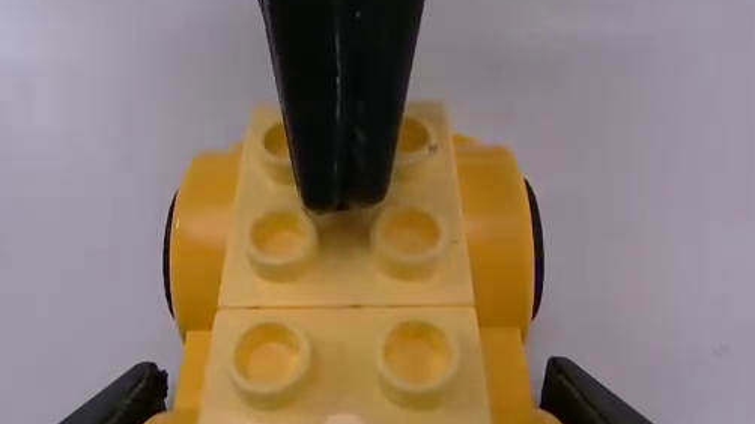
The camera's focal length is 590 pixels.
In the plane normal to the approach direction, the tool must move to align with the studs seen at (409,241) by 0.3 inches right and 1.2 inches up.
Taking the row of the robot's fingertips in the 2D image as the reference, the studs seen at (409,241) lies above it.
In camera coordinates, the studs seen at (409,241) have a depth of 3.1 inches.
